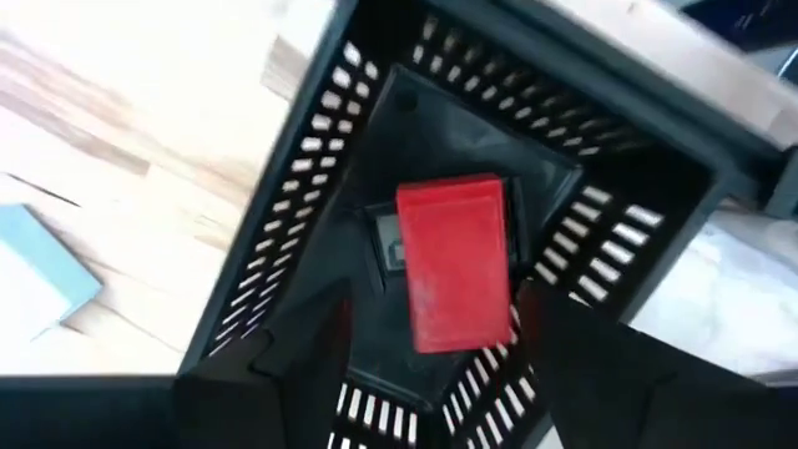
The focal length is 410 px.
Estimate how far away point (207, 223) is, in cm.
16.9
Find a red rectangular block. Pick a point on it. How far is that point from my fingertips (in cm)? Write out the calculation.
Where the fingertips would meet: pixel (439, 296), depth ≈ 10.9 cm
Red rectangular block: pixel (450, 207), depth ≈ 13.4 cm
Ahead = object depth - fingertip depth = 13.4 - 10.9 = 2.5 cm
Right of the fingertips ≈ 0.6 cm
Down from the fingertips ≈ -2.5 cm
Straight-line distance = √(ahead² + right² + down²) = √(2.5² + 0.6² + (-2.5)²) = 3.6 cm
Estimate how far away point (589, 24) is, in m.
0.15
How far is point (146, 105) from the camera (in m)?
0.16
